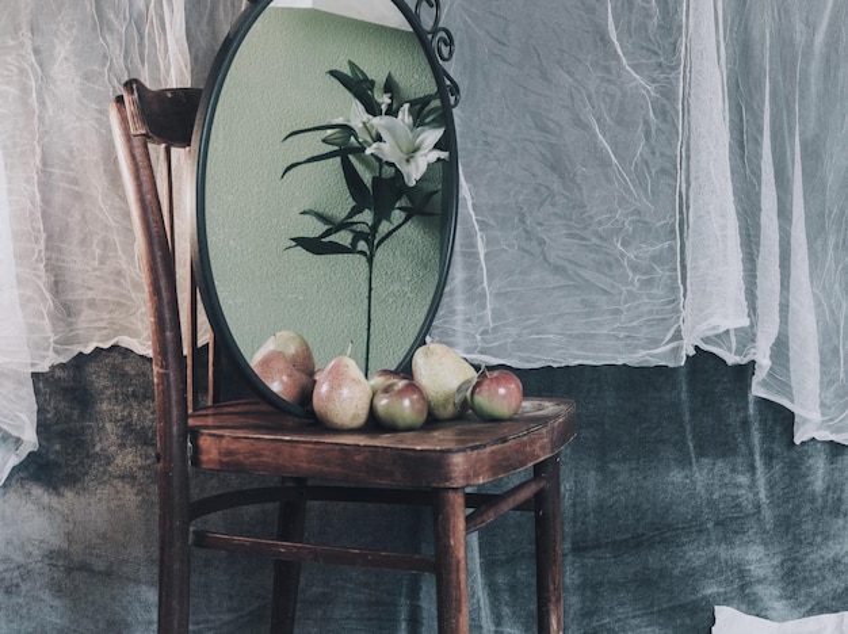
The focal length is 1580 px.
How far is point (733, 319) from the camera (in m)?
2.078
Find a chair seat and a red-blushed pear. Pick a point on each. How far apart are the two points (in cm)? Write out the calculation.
Chair seat: at (378, 447), depth ≈ 163.8 cm
Red-blushed pear: at (442, 379), depth ≈ 179.7 cm
Offset in the image plane ≈ 9.3 cm
Depth offset = 179.7 - 163.8 = 15.9 cm
Total distance = √(offset in the image plane² + depth offset²) = √(9.3² + 15.9²) = 18.4 cm
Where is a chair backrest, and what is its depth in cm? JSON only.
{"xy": [159, 232], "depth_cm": 175.0}
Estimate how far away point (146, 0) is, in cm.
199.8
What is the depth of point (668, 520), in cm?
222.6
